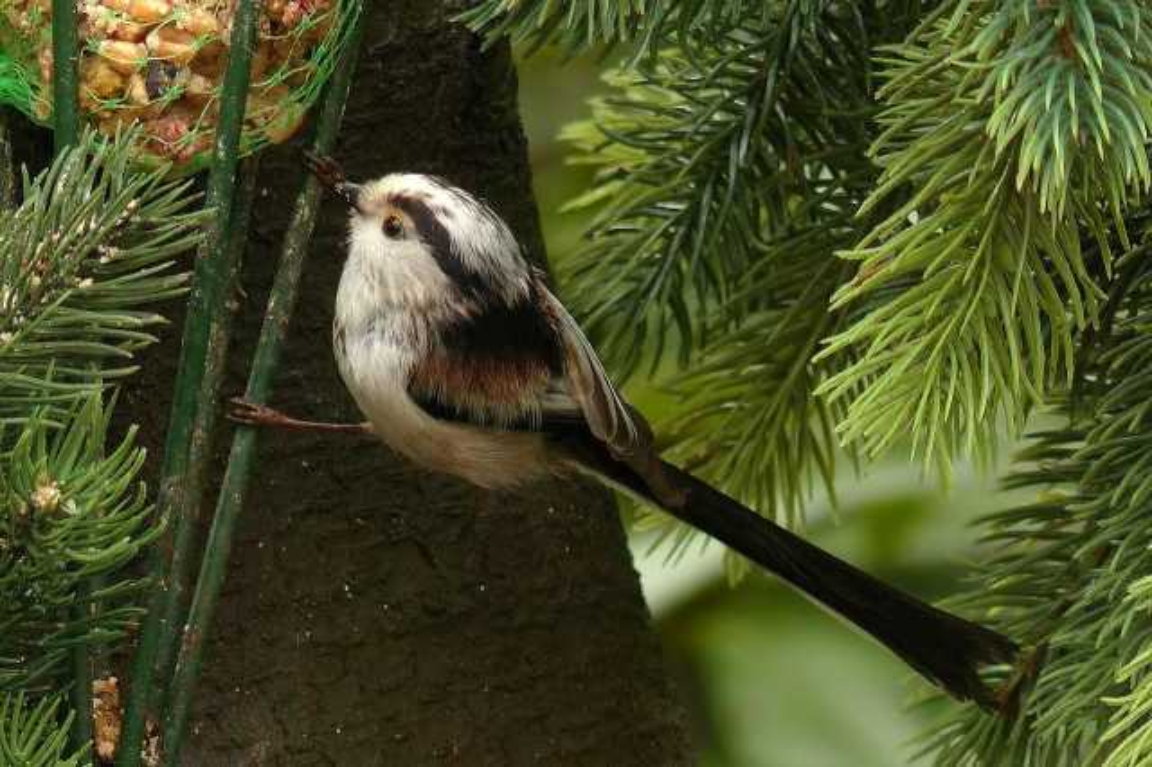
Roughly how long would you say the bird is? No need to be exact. 14 cm
